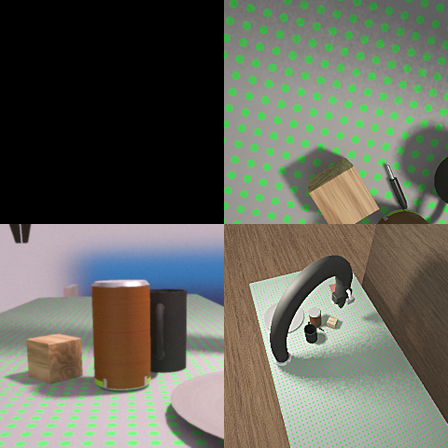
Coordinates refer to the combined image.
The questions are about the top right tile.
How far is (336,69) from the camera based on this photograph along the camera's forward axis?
26.7 cm

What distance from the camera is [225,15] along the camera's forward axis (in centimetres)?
25.4

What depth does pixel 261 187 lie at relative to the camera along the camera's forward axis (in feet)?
0.816

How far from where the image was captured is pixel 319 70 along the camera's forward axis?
26.4 centimetres

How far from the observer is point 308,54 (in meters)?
0.263

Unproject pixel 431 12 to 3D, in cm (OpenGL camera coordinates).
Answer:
(10.3, 10.7, -28.3)

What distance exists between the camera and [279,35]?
0.854 feet

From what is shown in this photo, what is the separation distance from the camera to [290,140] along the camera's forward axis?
25.6cm

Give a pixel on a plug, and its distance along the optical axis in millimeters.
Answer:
(397, 188), 260 millimeters

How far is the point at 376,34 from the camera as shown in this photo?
0.274m

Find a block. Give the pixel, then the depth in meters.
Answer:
(341, 196), 0.211 meters
